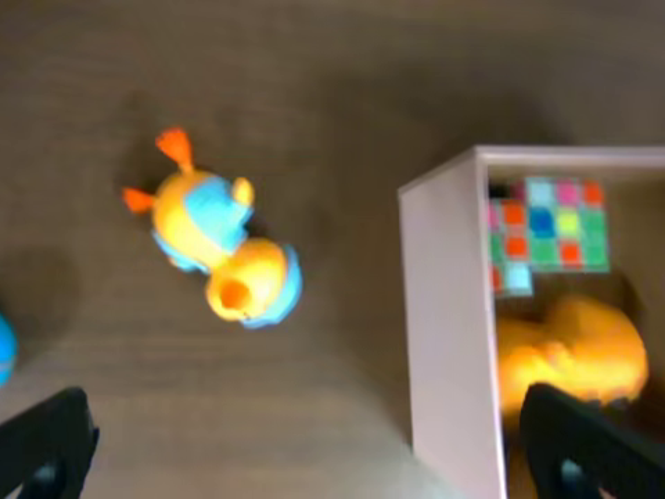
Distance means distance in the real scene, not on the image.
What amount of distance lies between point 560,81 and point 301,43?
0.692 ft

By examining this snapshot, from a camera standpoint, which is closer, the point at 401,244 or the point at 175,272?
the point at 175,272

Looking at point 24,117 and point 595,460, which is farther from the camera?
point 24,117

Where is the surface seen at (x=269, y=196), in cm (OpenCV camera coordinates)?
(-4.3, -3.7, 30.7)

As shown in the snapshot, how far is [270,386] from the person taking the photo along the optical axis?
29.6 centimetres

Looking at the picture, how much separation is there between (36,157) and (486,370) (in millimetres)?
294

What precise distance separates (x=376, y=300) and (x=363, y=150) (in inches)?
4.22

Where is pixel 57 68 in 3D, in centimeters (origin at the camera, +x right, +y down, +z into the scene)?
(-17.9, -11.8, 28.3)

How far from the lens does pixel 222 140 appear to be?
30.3 cm

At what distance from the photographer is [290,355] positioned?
0.301 metres

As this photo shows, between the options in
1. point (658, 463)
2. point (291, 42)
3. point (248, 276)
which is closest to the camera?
point (658, 463)

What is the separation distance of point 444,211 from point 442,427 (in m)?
0.130

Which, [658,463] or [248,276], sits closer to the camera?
[658,463]

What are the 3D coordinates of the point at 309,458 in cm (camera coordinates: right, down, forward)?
(-1.5, 13.9, 29.8)

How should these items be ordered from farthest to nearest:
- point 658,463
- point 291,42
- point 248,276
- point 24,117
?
point 291,42 → point 24,117 → point 248,276 → point 658,463

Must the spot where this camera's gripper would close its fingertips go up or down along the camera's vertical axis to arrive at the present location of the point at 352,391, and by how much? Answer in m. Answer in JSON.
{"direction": "down", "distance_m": 0.063}

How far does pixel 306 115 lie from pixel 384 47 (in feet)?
0.267

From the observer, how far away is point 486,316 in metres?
0.225

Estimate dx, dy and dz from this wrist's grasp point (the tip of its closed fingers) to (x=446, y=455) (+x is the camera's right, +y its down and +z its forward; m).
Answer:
(0.073, 0.088, 0.173)

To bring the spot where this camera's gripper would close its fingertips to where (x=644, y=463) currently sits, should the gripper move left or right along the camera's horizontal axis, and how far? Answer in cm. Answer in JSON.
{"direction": "right", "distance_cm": 4.9}

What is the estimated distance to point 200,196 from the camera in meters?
0.246

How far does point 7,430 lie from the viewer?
7.0 cm

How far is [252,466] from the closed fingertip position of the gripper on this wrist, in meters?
0.226

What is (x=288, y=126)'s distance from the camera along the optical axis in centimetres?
31.4

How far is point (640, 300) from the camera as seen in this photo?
1.155 feet

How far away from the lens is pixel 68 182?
0.913 ft

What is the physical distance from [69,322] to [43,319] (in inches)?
0.61
